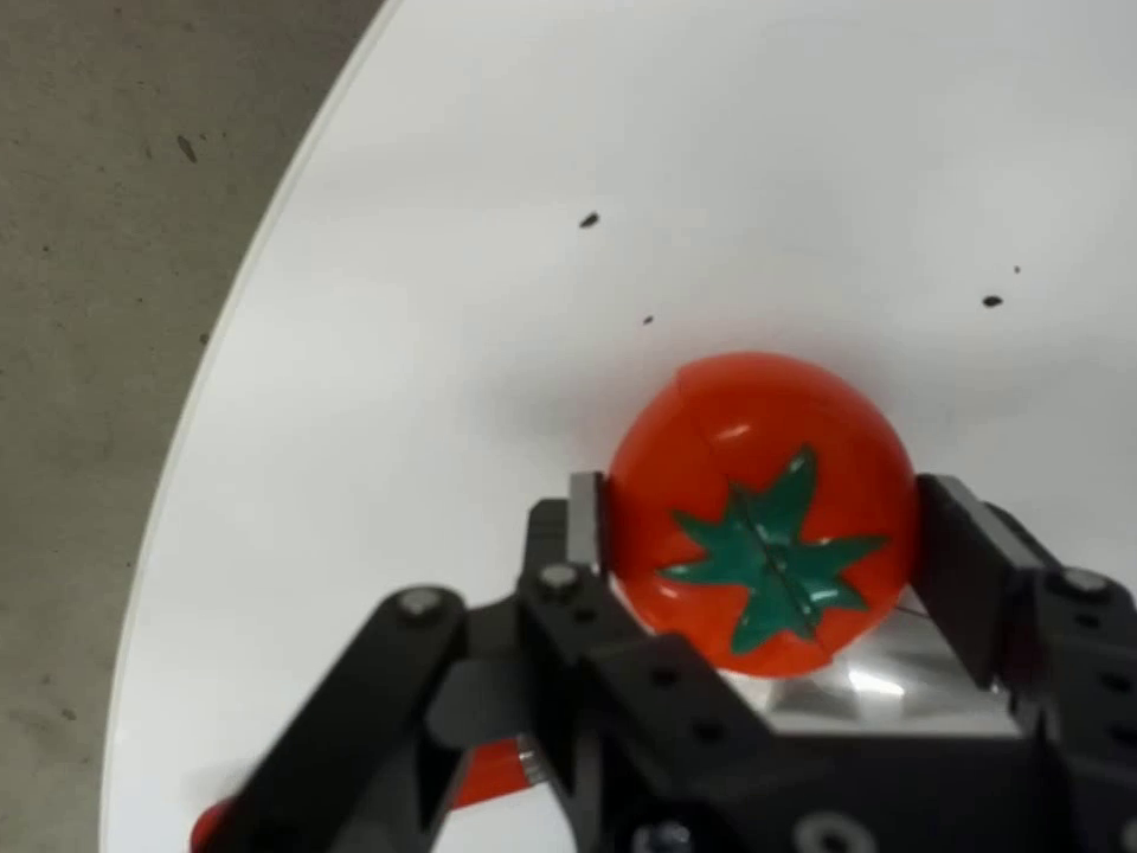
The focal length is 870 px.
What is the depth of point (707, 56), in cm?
16.2
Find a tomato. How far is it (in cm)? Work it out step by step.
Pixel: (755, 414)
Edge pixels: (628, 432), (899, 595)
Apparent size = √((899 − 628)² + (595 − 432)²) = 316 px
Physical size ≈ 5.6 cm
Distance from the camera = focal length × physical size / apparent size = 870 × 5.6 / 316 = 15.4 cm
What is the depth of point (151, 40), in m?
0.909
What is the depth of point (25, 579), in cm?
108.5
